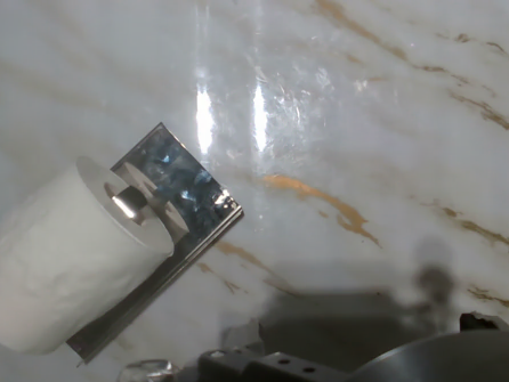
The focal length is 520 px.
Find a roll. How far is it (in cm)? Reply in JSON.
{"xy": [66, 255], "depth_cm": 31.4}
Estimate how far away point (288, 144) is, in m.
0.425
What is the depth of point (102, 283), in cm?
32.5
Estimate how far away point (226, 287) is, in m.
0.430
